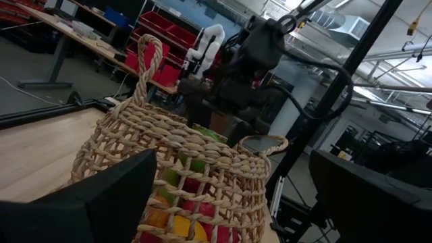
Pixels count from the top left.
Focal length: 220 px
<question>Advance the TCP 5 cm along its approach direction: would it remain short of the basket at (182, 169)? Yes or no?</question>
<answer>yes</answer>
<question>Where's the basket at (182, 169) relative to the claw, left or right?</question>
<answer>left</answer>
